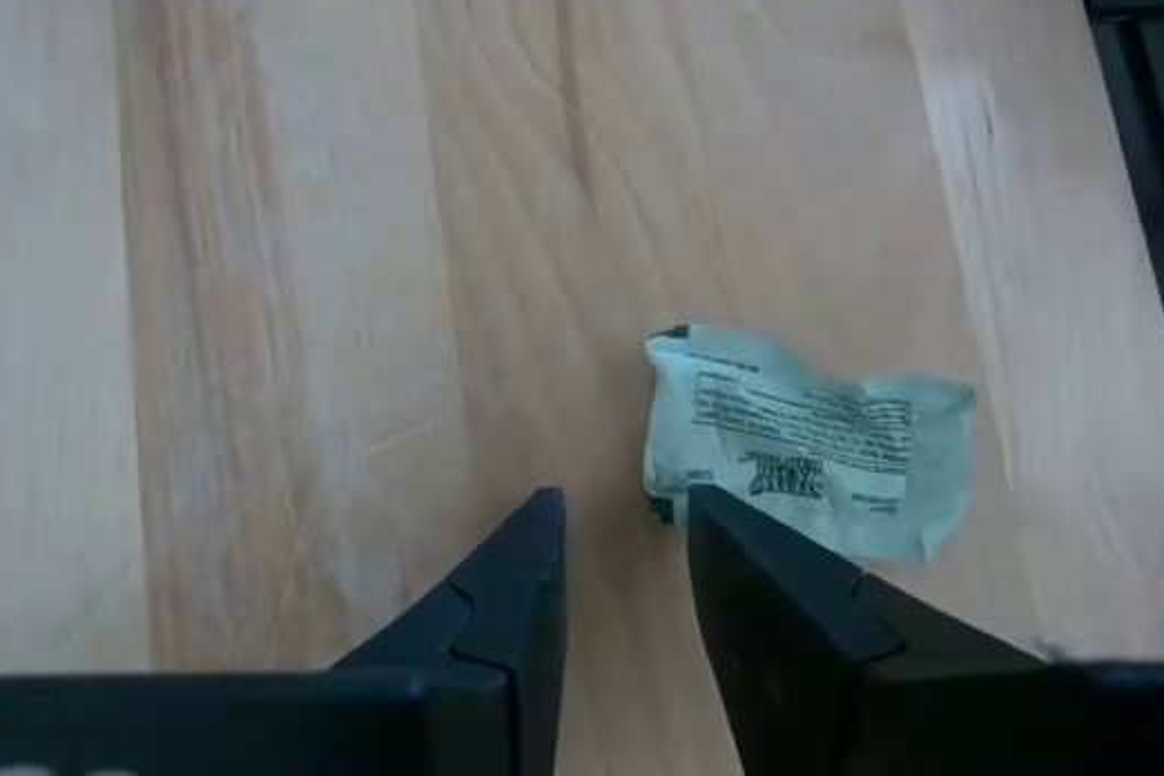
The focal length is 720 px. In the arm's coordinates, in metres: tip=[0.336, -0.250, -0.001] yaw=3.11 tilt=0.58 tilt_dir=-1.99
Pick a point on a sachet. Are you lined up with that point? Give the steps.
Sachet: pixel (665, 491)
Where the gripper would land: (619, 508)
Offset right in the image ≈ 0.005 m
Offset up in the image ≈ 0.002 m
Image right, in the arm's axes = (cos(yaw), sin(yaw)) = (cos(3.11), sin(3.11)) = (-1.000, 0.032)
Image up, in the arm's axes = (-sin(yaw), cos(yaw)) = (-0.032, -1.000)
Move = offset right × image right + offset up × image up = 0.005 × (-1.000, 0.032) + 0.002 × (-0.032, -1.000) = (-0.005, -0.002) m
Target = tip + move = (0.336, -0.250) + (-0.005, -0.002) = (0.331, -0.252) m
Length of the move = √((-0.005)² + (-0.002)²) = 0.005 m
Lined up (within 0.02 m)? 0.005 < 0.02, so yes
